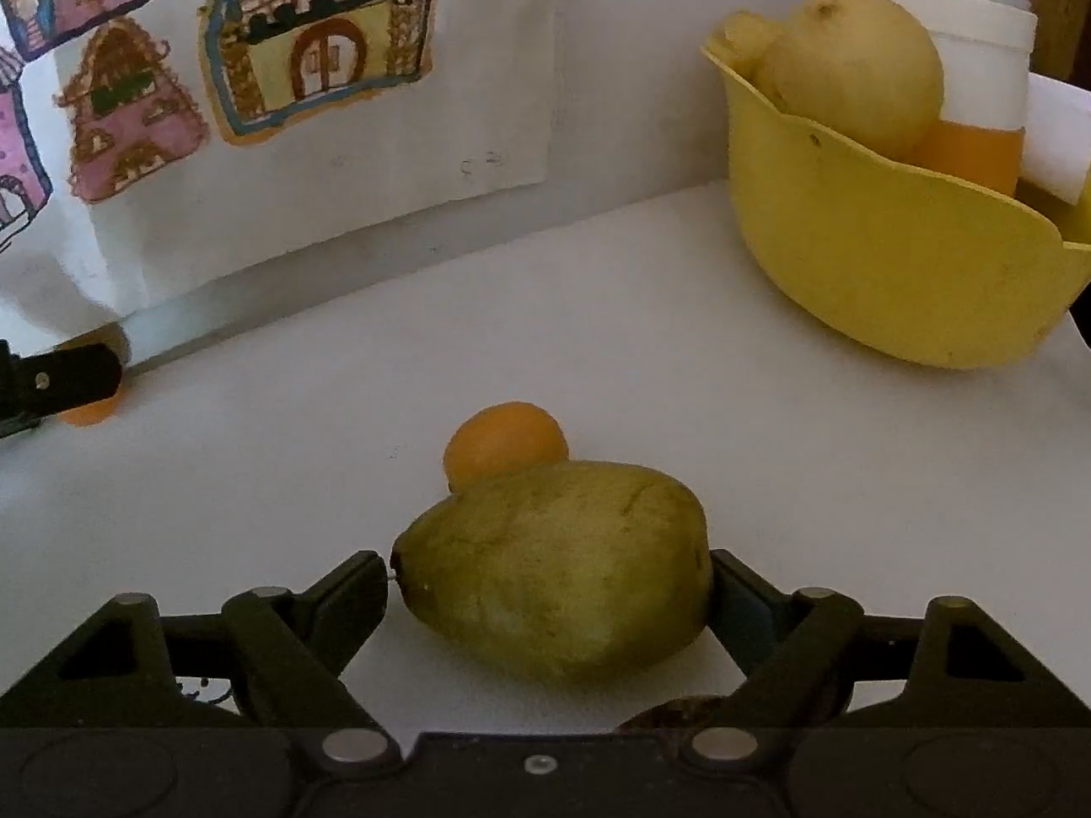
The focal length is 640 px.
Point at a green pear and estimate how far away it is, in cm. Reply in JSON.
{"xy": [559, 570], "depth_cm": 11.9}
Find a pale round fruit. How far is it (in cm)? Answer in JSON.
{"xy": [854, 64], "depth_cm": 14.1}
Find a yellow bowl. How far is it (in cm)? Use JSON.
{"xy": [938, 270], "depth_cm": 17.5}
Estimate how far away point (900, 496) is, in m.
0.19
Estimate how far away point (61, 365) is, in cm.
13.2
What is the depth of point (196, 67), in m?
0.16
